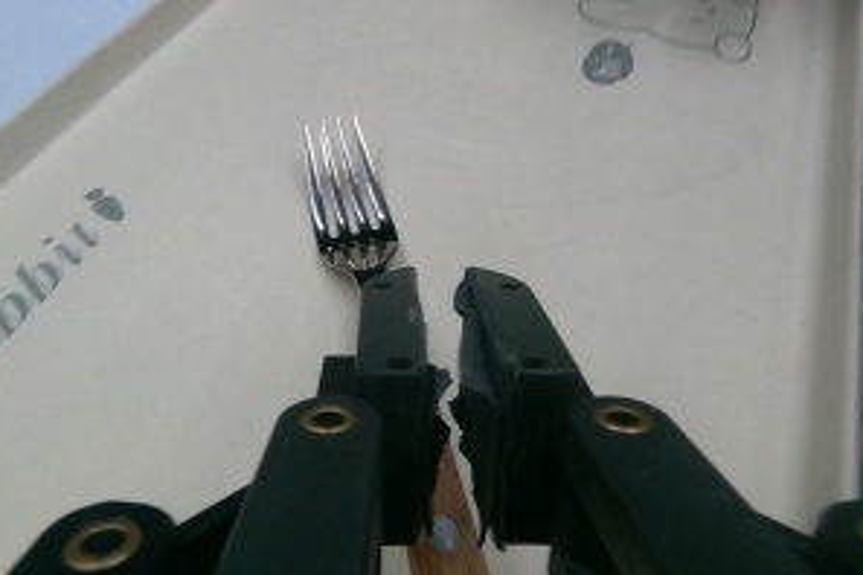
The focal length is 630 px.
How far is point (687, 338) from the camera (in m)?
0.170
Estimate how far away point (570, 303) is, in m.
0.178
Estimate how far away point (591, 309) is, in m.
0.176
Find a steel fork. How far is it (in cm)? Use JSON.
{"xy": [358, 236], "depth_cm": 19.2}
